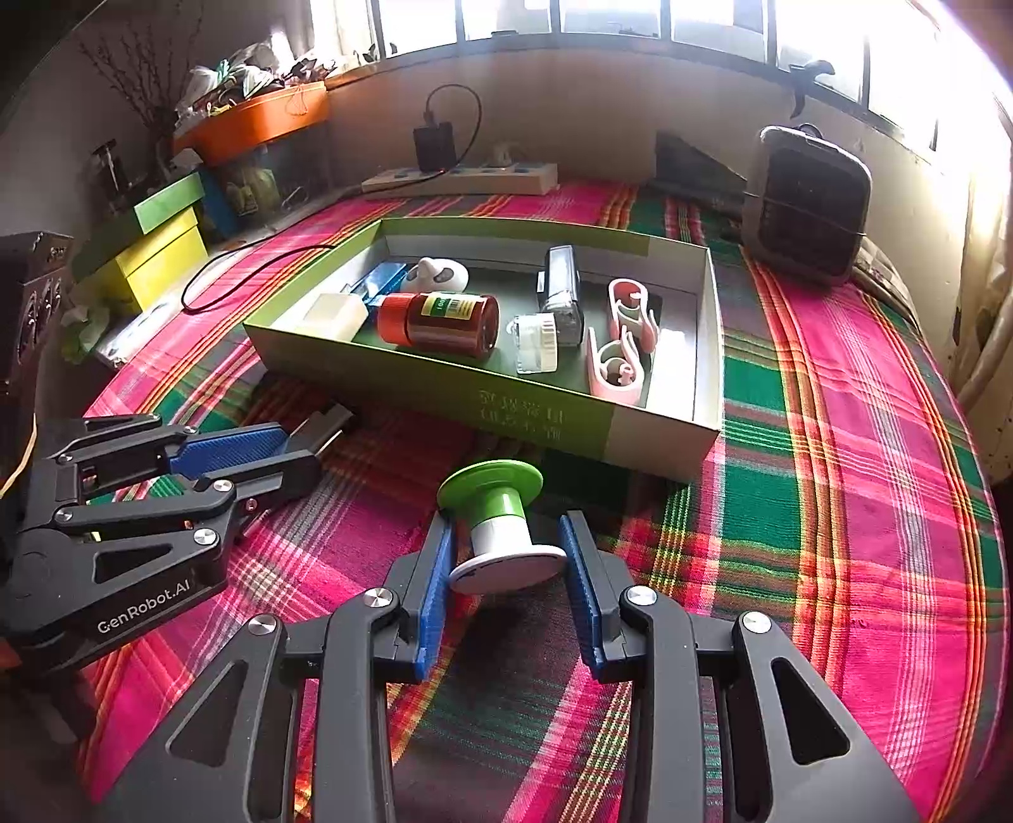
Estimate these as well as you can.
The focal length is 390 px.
If the two objects were slid sideways until they lined up along the camera's line of sight, which would be blocked from view, the white cap at 532,330 or the green-and-white spool?
=> the white cap
If two balls were rolled at equal speed straight from the camera, one to the white cap at 532,330 and one to the green-and-white spool, which object would be hit later, the green-and-white spool or the white cap at 532,330?
=> the white cap
Cropping slivers off the image's upper edge, which object is lost sooner, the white cap at 532,330 or the green-and-white spool?
=> the white cap
